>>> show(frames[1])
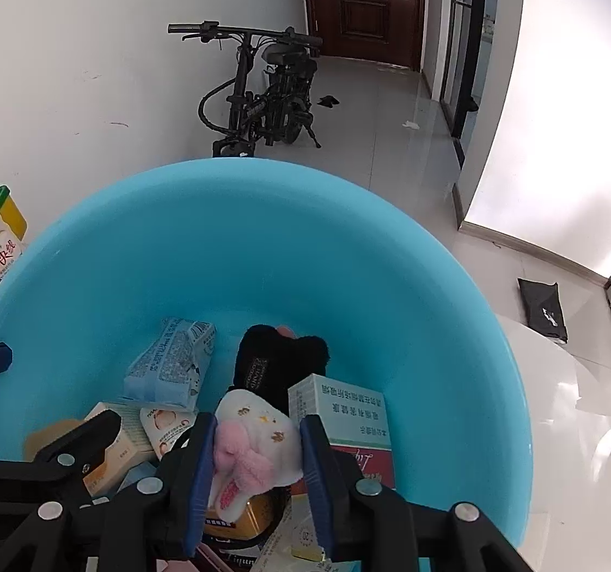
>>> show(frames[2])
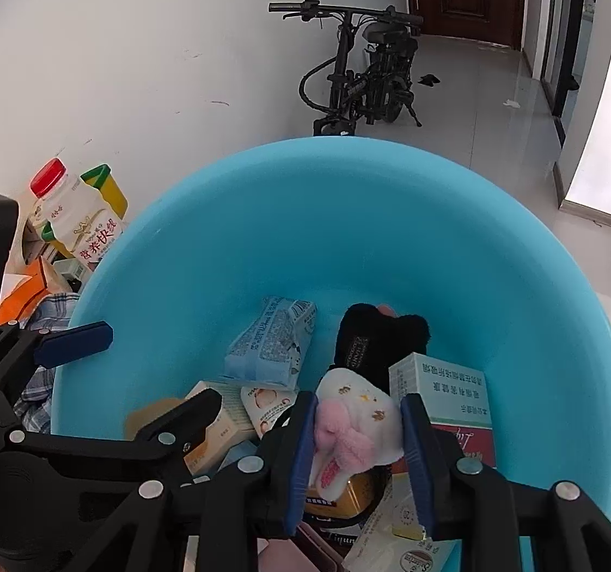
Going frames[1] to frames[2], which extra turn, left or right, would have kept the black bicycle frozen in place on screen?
Right.
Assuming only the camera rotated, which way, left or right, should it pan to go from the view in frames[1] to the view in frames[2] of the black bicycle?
Left.
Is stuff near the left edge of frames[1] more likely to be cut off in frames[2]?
No.
